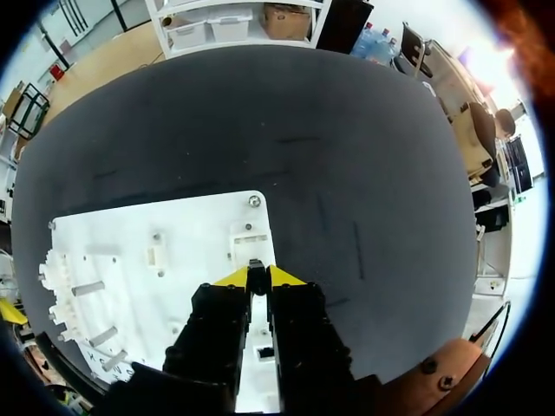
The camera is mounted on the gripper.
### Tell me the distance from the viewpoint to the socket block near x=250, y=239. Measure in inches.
5.3 inches.

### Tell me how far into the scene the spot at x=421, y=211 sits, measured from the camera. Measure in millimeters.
About 164 millimeters from the camera.

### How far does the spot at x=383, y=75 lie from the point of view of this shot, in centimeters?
That's 21.0 centimeters.

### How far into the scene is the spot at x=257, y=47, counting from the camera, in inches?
Roughly 7.6 inches from the viewpoint.

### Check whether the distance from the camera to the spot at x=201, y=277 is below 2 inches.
no

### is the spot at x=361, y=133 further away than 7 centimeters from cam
yes

